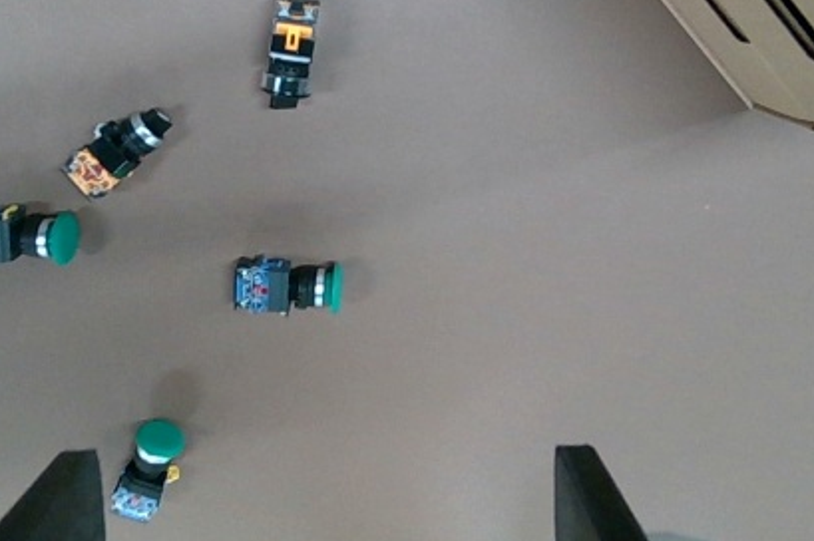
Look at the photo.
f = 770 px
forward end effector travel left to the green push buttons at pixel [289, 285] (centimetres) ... 40.1
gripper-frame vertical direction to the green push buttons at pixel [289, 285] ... down
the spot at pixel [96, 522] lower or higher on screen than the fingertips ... lower
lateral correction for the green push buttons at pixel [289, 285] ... left
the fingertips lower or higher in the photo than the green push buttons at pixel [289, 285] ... lower
